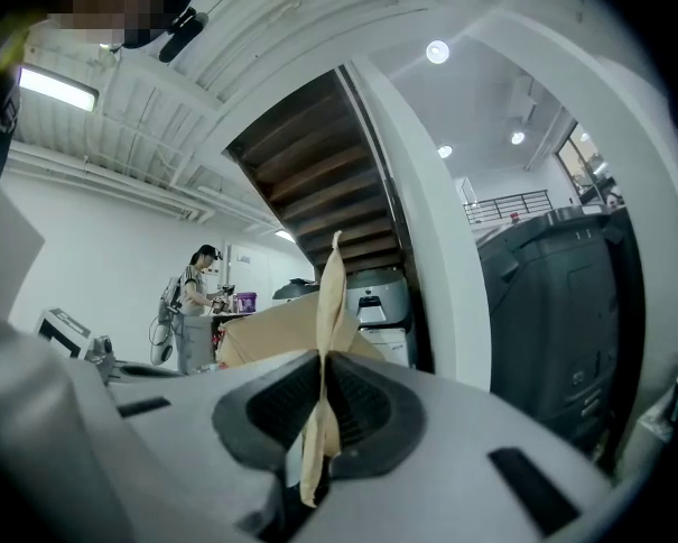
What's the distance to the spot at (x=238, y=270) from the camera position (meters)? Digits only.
2.6
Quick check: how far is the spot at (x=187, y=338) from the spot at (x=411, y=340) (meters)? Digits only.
1.6
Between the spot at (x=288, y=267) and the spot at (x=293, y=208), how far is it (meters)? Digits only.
2.0
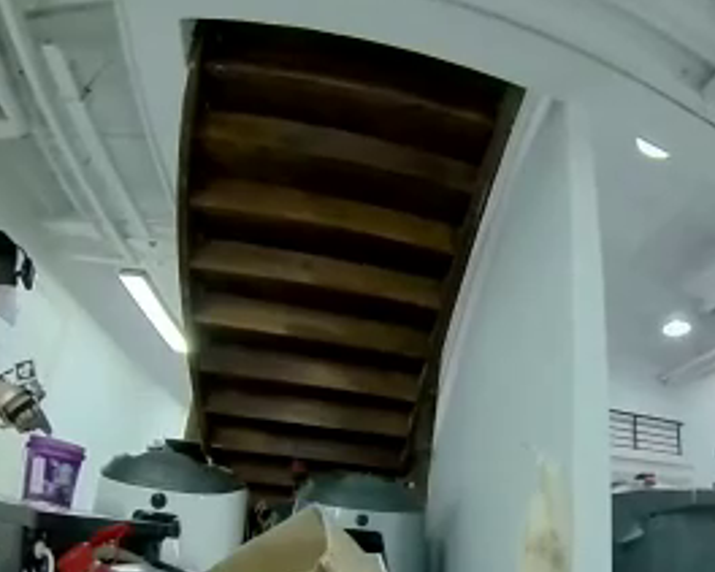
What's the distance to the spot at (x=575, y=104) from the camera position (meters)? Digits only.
1.4
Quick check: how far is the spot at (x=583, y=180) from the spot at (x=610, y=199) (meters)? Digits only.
3.8
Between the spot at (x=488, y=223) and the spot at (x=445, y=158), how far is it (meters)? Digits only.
0.5
